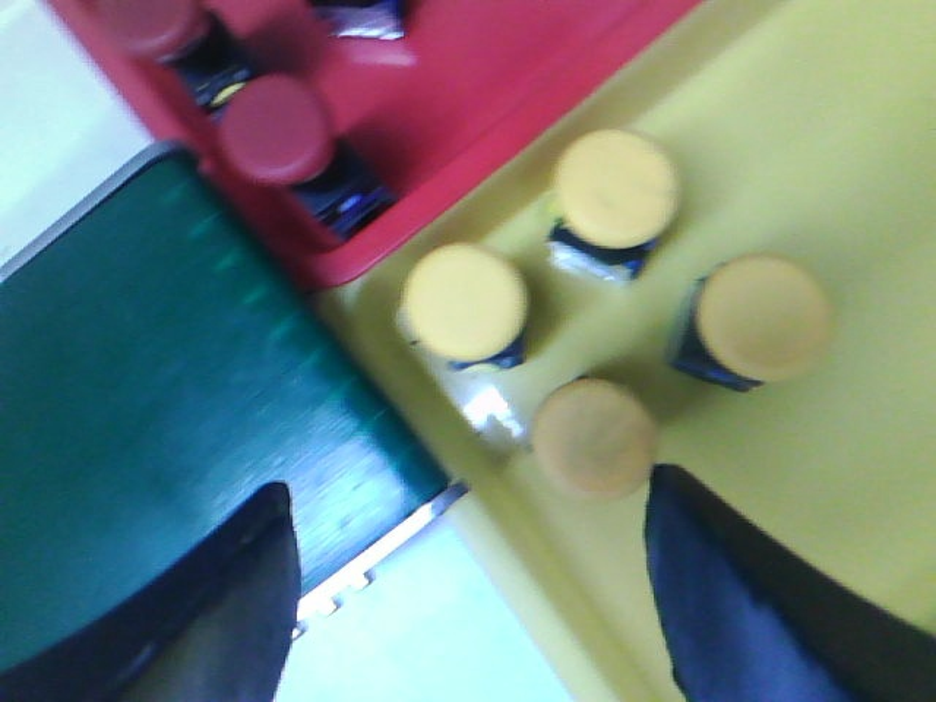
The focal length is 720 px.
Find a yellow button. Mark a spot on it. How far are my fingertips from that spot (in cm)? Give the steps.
Where the fingertips would meet: pixel (481, 531), depth ≈ 11.7 cm
Yellow button: pixel (616, 179), depth ≈ 22.5 cm
Forward = object depth − fingertip depth = 22.5 − 11.7 = 10.8 cm
Right of the fingertips ≈ 4.5 cm
Down from the fingertips ≈ -8.0 cm
Total distance = √(forward² + right² + down²) = √(10.8² + 4.5² + (-8.0)²) = 14.2 cm
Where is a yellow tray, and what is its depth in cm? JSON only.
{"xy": [791, 110], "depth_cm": 29.4}
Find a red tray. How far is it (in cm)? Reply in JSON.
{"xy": [440, 103], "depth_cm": 31.2}
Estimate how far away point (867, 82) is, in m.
0.29
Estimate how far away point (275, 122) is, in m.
0.24
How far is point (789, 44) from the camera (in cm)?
29.6
